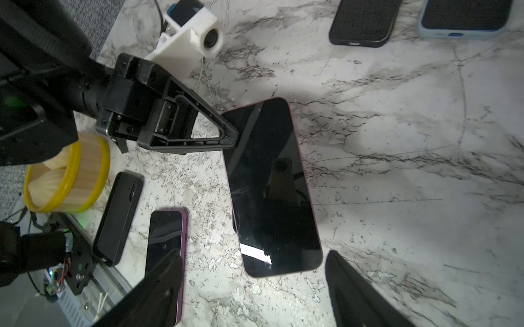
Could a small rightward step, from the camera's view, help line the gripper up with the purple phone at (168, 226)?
no
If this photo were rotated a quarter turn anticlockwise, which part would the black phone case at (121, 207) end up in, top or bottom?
bottom
